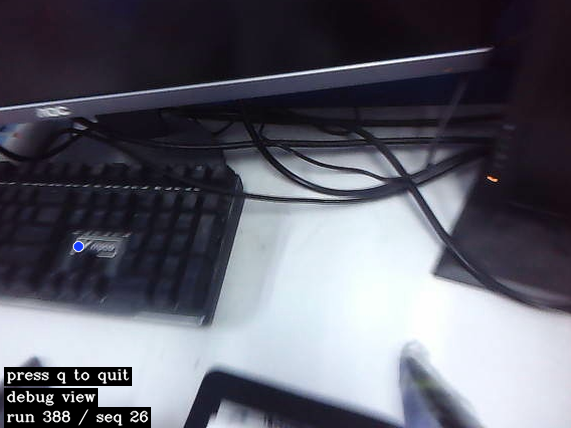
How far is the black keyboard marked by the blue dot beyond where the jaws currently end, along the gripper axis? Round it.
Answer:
0.24 m.
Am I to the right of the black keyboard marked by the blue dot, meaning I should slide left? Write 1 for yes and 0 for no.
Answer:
1
